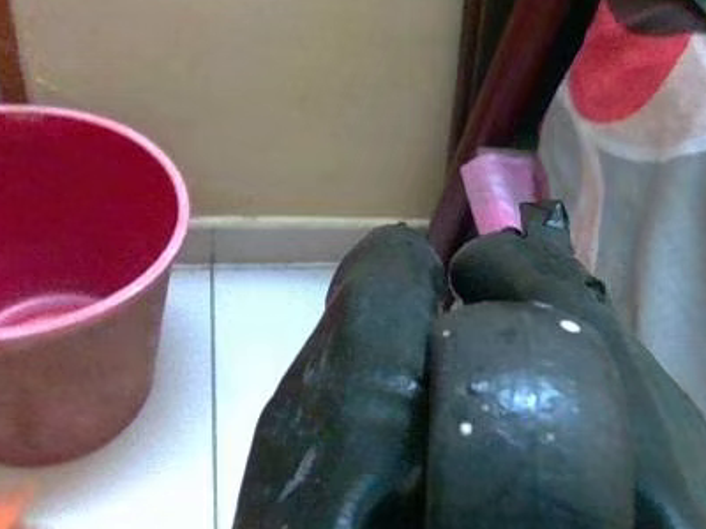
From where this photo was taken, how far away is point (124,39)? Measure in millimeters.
~708 mm
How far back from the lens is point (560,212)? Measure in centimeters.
~10.3 cm
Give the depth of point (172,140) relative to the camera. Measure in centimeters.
~80.4 cm
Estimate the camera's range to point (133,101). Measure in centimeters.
~76.4 cm
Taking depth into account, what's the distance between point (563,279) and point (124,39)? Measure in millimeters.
~716 mm
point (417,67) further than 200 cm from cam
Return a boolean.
False
